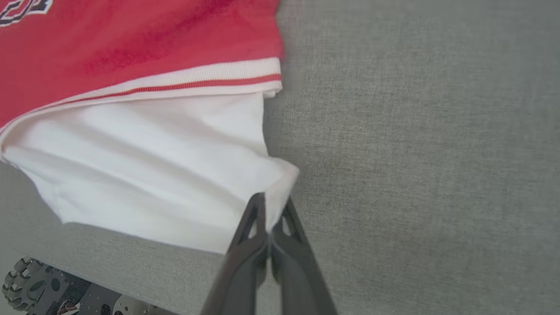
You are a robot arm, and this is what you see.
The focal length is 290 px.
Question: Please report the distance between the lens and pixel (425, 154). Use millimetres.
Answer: I'd estimate 144 mm.

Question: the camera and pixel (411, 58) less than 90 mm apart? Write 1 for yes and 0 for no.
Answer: 0

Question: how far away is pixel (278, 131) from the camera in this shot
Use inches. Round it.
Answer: Its depth is about 7 in.

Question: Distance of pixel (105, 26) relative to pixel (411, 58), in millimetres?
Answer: About 174 mm apart.

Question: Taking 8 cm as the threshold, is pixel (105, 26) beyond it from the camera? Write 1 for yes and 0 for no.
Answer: 1

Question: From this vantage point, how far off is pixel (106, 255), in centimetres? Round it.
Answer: 20 cm, roughly.

